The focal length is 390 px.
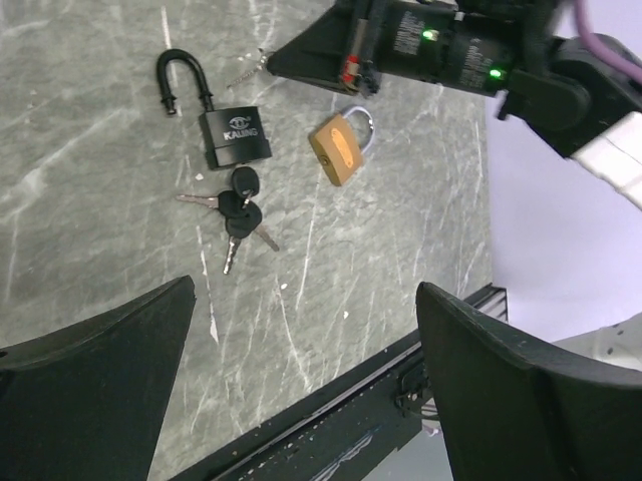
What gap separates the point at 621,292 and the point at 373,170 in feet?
1.695

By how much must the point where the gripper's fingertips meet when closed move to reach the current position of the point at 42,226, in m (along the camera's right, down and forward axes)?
(-0.185, -0.029, 0.119)

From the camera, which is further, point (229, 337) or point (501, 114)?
point (229, 337)

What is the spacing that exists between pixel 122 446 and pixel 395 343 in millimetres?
503

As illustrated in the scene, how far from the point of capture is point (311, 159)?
17.11 inches

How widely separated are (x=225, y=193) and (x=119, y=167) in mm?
88

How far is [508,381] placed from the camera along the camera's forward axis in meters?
0.077

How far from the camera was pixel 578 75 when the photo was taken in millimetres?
261

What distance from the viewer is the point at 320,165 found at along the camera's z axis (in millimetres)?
444

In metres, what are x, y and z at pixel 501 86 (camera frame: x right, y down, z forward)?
(0.140, -0.121, 0.302)

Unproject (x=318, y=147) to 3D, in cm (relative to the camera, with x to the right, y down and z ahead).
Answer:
(-0.1, -10.4, 43.0)

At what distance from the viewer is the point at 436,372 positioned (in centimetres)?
12.2

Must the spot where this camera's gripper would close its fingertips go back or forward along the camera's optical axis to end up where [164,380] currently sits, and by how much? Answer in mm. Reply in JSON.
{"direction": "back", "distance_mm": 27}

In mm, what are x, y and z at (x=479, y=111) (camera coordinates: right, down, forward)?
(293, -240, 714)

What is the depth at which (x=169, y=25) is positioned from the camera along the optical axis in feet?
1.052

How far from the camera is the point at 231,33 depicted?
0.360m

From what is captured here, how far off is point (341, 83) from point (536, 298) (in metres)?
0.658

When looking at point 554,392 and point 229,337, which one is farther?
point 229,337

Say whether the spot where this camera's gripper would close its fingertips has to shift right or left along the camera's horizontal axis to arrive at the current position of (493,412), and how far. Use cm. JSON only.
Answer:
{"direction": "right", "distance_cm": 4.3}

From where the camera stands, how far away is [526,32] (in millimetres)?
269

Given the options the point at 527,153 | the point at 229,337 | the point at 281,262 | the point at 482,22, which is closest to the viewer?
the point at 482,22

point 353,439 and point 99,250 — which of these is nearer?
point 99,250

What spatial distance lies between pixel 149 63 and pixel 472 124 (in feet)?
1.855

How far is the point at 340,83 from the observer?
0.332m

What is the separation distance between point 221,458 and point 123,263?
0.708 feet

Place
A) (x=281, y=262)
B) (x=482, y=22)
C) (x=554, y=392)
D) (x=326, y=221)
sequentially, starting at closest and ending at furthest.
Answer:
(x=554, y=392) → (x=482, y=22) → (x=281, y=262) → (x=326, y=221)

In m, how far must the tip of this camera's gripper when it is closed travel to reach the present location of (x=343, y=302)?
0.339
